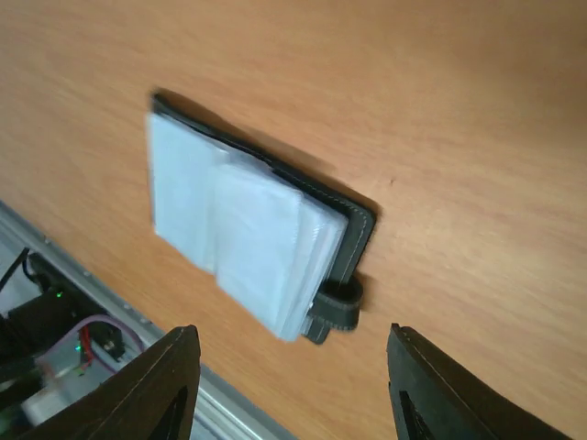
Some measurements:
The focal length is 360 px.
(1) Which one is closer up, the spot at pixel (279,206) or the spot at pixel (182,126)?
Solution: The spot at pixel (279,206).
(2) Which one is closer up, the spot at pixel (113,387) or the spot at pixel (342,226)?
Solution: The spot at pixel (113,387).
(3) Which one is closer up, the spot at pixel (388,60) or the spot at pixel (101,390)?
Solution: The spot at pixel (101,390).
